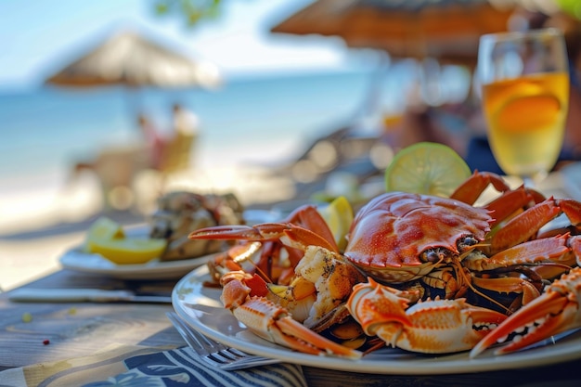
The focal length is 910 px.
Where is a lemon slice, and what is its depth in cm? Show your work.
Position in the image: (426, 170)
Opposite edges: (385, 172), (469, 168)
Span in the image = √((469 − 385)² + (172 − 168)²) = 84 px
True span ≈ 7.0 cm
Distance = focal length × true span ÷ span in the image = 910 × 7.0 ÷ 84 = 75.8 cm
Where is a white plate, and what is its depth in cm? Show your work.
Position in the image: (128, 270)
Opposite edges: (59, 261), (204, 263)
Span in the image = √((204 − 59)² + (263 − 261)²) = 145 px
True span ≈ 12.5 cm
Distance = focal length × true span ÷ span in the image = 910 × 12.5 ÷ 145 = 78.4 cm
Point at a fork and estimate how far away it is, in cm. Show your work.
Position in the image: (216, 349)
Opposite edges: (166, 315), (279, 362)
Span in the image = √((279 − 166)² + (362 − 315)²) = 122 px
True span ≈ 8.3 cm
Distance = focal length × true span ÷ span in the image = 910 × 8.3 ÷ 122 = 61.9 cm
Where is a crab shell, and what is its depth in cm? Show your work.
Position in the image: (409, 233)
Opposite edges: (344, 253), (487, 212)
Span in the image = √((487 − 344)² + (253 − 212)²) = 149 px
True span ≈ 10.3 cm
Distance = focal length × true span ÷ span in the image = 910 × 10.3 ÷ 149 = 62.9 cm
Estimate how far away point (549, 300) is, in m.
0.540
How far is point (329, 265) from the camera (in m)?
0.600
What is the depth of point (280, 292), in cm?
61.4
